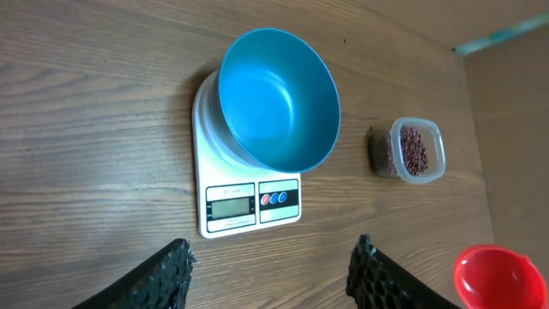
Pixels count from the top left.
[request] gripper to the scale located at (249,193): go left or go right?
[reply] left
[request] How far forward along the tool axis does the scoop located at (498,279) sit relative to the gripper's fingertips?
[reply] about 10.2 centimetres
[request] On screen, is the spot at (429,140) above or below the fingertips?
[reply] above
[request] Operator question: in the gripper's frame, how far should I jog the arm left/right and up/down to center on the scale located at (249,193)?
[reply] 3.4 centimetres to the left / 13.1 centimetres down
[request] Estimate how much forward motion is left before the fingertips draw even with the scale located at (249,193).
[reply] about 23.2 centimetres
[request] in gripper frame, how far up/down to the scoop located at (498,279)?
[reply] 13.6 centimetres down
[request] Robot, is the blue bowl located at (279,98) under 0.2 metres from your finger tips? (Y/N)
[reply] N
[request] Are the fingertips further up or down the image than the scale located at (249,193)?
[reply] down
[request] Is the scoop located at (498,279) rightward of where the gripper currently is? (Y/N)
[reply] Y
